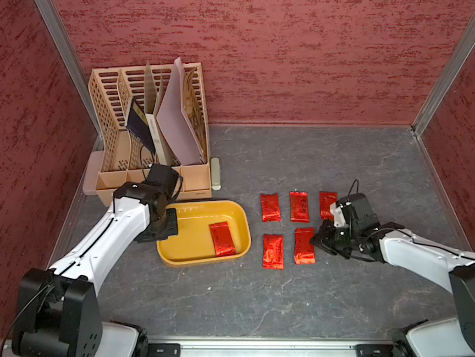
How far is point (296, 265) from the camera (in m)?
0.903
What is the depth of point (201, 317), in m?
0.820
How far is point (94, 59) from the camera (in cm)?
105.4
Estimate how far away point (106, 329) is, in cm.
53.8
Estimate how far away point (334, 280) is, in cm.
88.0
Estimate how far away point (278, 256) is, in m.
0.909
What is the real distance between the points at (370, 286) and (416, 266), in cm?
33.6
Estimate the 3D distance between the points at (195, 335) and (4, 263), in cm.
47.6
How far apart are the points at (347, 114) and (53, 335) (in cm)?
109.7
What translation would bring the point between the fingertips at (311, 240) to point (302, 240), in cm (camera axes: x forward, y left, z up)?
1.2, 2.2, -0.2
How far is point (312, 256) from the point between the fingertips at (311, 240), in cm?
4.3
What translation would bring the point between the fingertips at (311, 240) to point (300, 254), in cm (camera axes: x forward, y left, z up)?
-1.8, 3.3, -3.3
